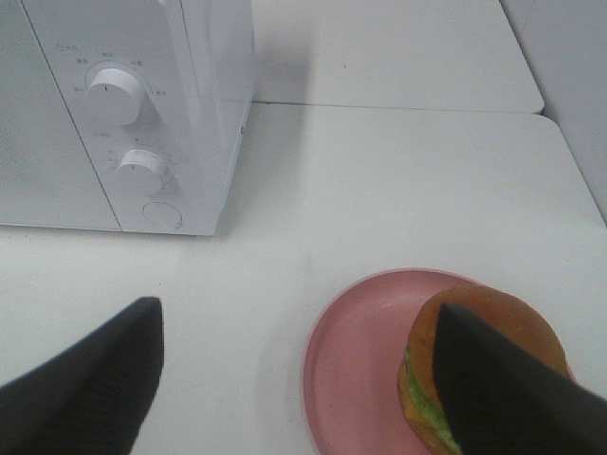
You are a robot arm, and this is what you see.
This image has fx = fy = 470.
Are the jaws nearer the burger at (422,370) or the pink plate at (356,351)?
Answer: The burger
